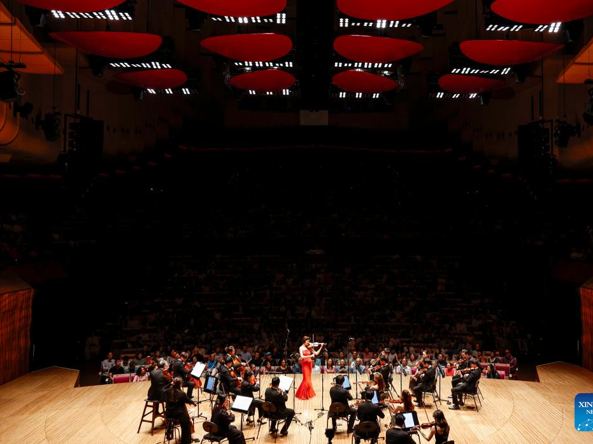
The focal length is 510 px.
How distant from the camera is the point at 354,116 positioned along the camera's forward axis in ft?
77.7

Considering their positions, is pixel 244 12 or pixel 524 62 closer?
pixel 244 12

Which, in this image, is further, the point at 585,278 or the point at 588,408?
the point at 585,278

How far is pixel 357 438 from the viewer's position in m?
6.93

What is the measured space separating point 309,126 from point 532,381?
41.5 feet

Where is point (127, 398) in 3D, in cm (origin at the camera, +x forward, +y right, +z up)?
(995, -328, -344)

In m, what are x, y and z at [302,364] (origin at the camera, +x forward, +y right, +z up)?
(9.51, 0.12, -2.65)

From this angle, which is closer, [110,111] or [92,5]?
[92,5]

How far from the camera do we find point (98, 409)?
9271 mm

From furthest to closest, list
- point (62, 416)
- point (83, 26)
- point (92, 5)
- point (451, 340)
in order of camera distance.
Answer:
point (451, 340), point (83, 26), point (62, 416), point (92, 5)

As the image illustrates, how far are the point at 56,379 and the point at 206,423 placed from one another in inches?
244

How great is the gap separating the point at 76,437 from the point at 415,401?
5875 mm

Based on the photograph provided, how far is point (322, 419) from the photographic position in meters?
8.65

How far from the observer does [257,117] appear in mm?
23354

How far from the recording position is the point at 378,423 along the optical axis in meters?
6.90

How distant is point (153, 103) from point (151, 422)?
13.5m

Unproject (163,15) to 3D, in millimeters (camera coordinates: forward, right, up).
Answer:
(14138, -3683, 5719)

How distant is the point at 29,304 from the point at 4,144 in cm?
401

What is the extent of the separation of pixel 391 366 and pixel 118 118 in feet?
38.3

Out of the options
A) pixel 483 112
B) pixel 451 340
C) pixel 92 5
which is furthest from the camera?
pixel 483 112

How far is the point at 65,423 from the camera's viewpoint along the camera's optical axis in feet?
28.2

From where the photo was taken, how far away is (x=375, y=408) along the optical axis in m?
7.28

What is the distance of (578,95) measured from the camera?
37.8ft
